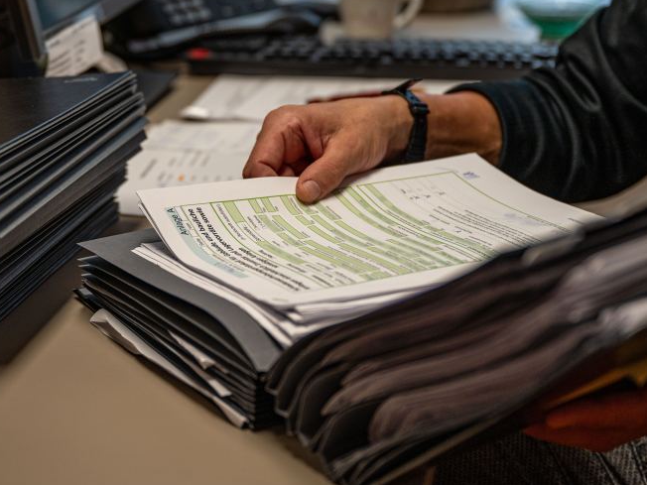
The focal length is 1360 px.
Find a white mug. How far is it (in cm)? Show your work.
Position in the image: (377, 8)
Endpoints: (340, 12), (422, 2)
Apparent size = sqrt((422 - 340)^2 + (12 - 2)^2) = 83 px
Real size ≈ 10.4 cm
Depth = focal length * real size / apparent size = 1360 * 10.4 / 83 = 170.4 cm
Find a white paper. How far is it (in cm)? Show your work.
Position in the image: (355, 230)
Endpoints: (167, 242), (595, 218)
Apparent size = sqrt((595 - 167)^2 + (242 - 218)^2) = 429 px
Real size ≈ 29.7 cm
Depth = focal length * real size / apparent size = 1360 * 29.7 / 429 = 94.2 cm
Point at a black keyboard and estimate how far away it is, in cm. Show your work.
Position in the image: (370, 57)
Endpoints: (187, 54), (554, 60)
Apparent size = sqrt((554 - 187)^2 + (60 - 54)^2) = 367 px
Real size ≈ 40.4 cm
Depth = focal length * real size / apparent size = 1360 * 40.4 / 367 = 149.7 cm
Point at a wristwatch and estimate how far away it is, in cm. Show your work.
Position in the image: (418, 121)
Endpoints: (407, 79), (419, 161)
Apparent size = sqrt((419 - 407)^2 + (161 - 79)^2) = 83 px
Real size ≈ 6.8 cm
Depth = focal length * real size / apparent size = 1360 * 6.8 / 83 = 111.4 cm
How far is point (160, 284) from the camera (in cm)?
87.4
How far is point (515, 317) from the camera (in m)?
0.763
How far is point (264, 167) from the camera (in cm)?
104.4
